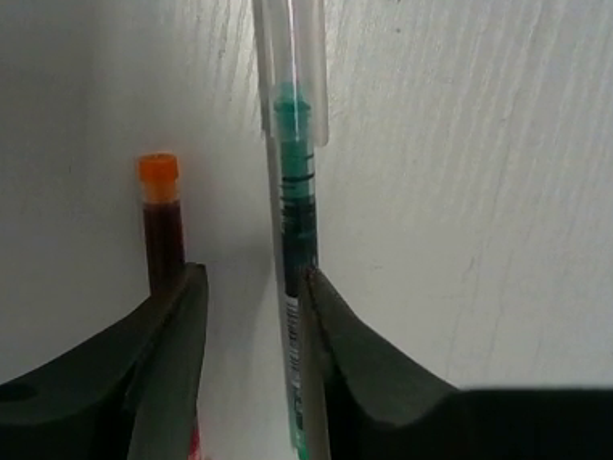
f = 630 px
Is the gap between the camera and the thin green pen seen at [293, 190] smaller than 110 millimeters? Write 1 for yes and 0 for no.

0

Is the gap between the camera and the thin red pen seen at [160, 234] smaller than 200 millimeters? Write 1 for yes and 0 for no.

1

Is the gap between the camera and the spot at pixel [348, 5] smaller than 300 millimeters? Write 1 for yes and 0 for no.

1

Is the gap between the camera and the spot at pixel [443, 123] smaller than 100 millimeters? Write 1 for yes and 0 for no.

0

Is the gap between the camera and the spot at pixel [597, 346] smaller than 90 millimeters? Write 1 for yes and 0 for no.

0

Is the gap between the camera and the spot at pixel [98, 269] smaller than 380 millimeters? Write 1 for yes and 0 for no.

1

